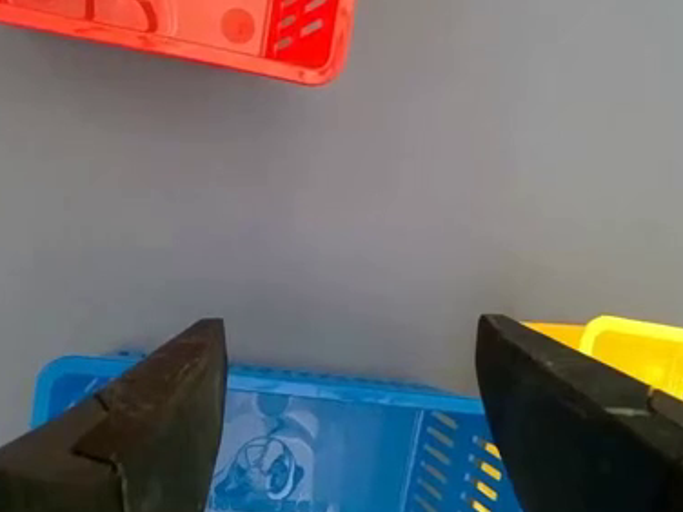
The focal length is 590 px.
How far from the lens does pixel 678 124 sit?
10.39 inches

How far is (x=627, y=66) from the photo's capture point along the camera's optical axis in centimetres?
25.3

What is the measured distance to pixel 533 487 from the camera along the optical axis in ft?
0.290

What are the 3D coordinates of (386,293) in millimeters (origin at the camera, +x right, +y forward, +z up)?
(17, 231, -14)

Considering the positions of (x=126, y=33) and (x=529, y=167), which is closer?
(x=126, y=33)

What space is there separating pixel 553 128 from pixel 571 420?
19.1cm

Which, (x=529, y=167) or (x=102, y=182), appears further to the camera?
(x=529, y=167)

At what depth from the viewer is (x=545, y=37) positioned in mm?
240

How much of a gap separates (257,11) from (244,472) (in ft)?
0.549

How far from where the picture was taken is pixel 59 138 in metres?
0.189

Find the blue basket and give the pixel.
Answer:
(280, 445)

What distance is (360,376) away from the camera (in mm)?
231

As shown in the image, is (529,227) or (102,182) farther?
(529,227)

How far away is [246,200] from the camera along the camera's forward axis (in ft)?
0.690

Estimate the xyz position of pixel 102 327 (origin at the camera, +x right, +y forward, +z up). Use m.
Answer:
(-0.083, 0.199, -0.025)

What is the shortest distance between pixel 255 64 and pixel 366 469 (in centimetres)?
16.1

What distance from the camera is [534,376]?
0.284 ft

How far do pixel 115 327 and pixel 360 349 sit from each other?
0.301 ft
